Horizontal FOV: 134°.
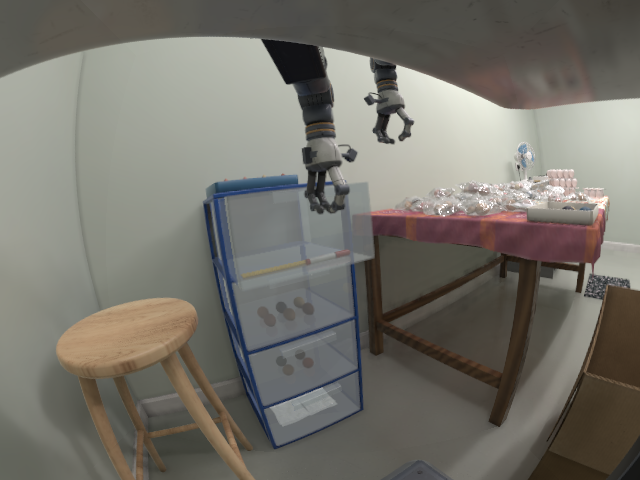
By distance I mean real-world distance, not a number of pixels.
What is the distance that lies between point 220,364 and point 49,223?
2.855ft

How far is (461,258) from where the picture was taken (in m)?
1.803

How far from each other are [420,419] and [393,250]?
881 millimetres

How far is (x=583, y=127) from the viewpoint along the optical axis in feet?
6.755

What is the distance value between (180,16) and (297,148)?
3.550ft

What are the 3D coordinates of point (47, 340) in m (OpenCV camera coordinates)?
(-0.643, 0.237, 0.379)

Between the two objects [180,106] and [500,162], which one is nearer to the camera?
[180,106]

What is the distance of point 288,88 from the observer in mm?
1080

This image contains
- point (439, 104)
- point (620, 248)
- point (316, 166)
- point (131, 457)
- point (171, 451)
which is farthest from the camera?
point (620, 248)

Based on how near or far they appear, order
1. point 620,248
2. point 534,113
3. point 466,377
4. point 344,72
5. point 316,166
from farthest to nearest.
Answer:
point 534,113 → point 620,248 → point 344,72 → point 466,377 → point 316,166

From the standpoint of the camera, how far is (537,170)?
8.762 ft

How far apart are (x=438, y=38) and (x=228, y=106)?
1031mm

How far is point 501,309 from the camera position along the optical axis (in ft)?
4.991

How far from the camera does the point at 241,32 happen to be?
11.9 cm

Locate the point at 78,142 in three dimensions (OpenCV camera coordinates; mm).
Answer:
(-909, -367, 693)

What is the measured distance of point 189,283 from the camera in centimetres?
96.8

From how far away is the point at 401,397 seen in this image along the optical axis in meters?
0.976

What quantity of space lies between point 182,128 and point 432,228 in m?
0.980

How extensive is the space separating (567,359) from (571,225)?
96.0cm

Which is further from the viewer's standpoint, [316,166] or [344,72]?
[344,72]

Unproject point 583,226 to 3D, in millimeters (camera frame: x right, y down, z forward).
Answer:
(607, -31, 418)

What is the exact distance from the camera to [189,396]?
1.313 feet

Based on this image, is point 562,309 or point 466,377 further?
point 562,309
